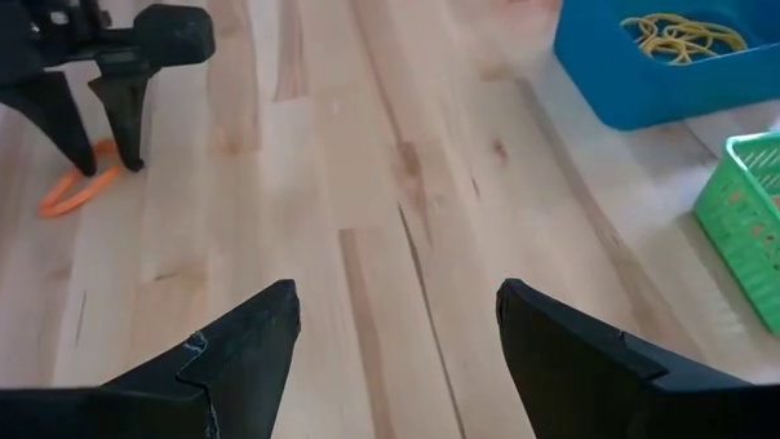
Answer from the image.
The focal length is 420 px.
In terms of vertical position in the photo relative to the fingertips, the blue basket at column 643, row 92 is further up.
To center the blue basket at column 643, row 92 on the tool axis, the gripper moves 0.174 m right and 0.043 m up.
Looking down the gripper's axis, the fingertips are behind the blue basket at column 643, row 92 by 0.194 m.
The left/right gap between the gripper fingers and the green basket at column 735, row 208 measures 0.200 m right.
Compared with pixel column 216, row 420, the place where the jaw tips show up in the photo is higher.
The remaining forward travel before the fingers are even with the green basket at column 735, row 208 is 0.129 m.
